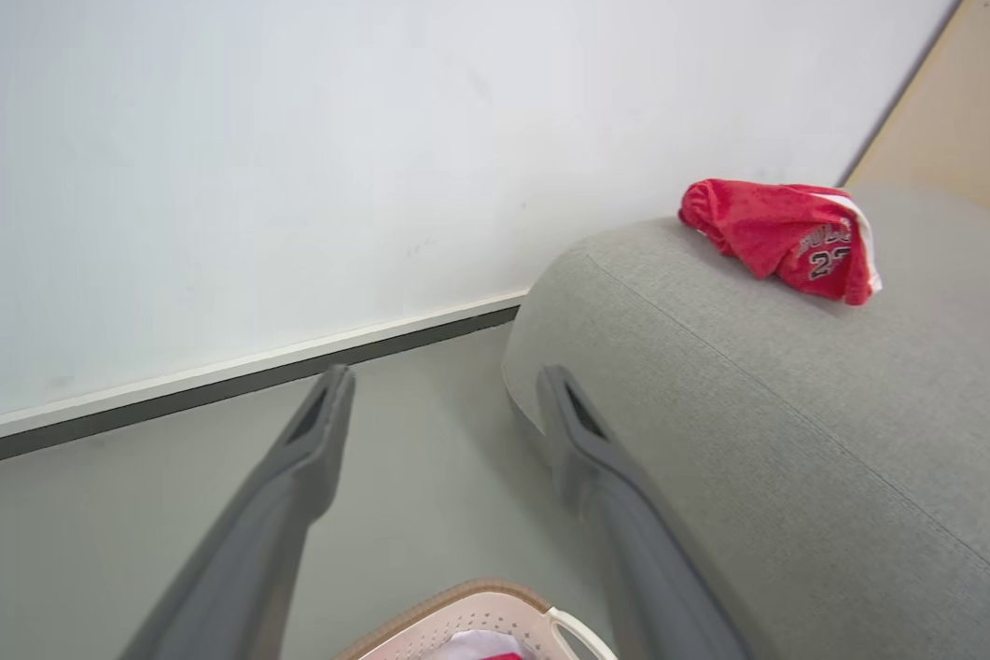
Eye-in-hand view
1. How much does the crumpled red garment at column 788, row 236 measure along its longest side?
18.6 centimetres.
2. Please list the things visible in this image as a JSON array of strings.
["red garment with white trim", "grey upholstered seat", "pale pink basket with white and red items inside", "two grey gripper fingers", "white wall", "white and dark grey baseboard", "grey floor", "tan panel"]
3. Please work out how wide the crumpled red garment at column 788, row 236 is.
8.6 centimetres.
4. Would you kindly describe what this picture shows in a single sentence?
Two dark grey gripper fingers extend over a grey floor, with a pale pink basket holding white and red items below and a crumpled red garment resting on a grey upholstered piece of furniture to the right.
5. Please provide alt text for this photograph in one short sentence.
A red Bulls garment lies crumpled on a grey upholstered seat beside a white wall.
